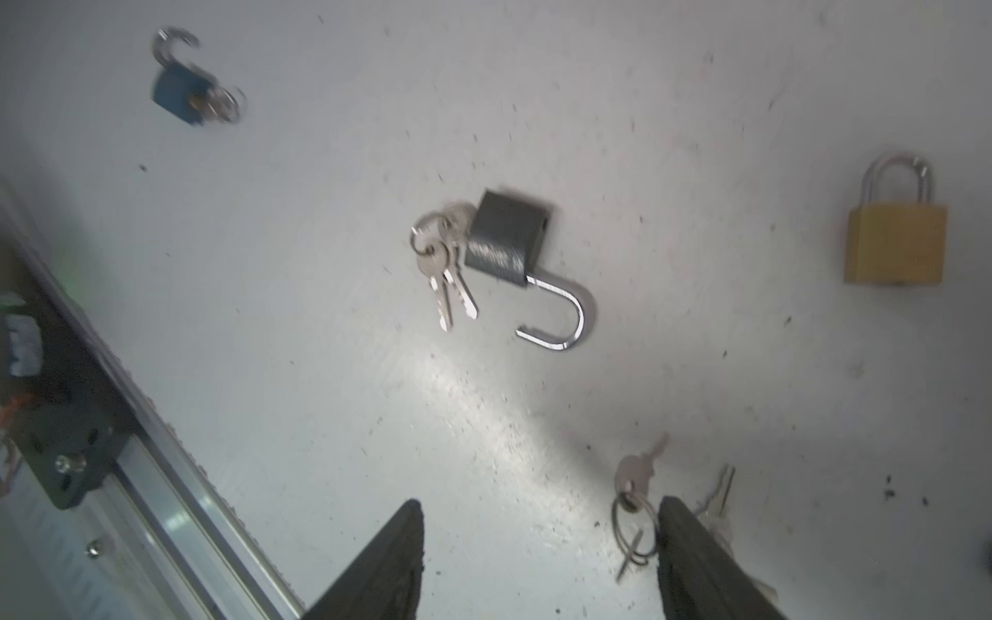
1. What tool-frame translation puts the tip on the small brass padlock @ 895,242 (centimeters)?
right by 11.7, up by 6.2, forward by 4.7
2. Before approaching the open dark grey padlock @ 509,230, how far must I move horizontally and vertically to be lined up (centimeters)?
left by 0.7, up by 5.8
3. How far ahead along the tool axis is the open dark grey padlock @ 509,230 from the TCP (centimeters)? Leave out the unit.
8.1
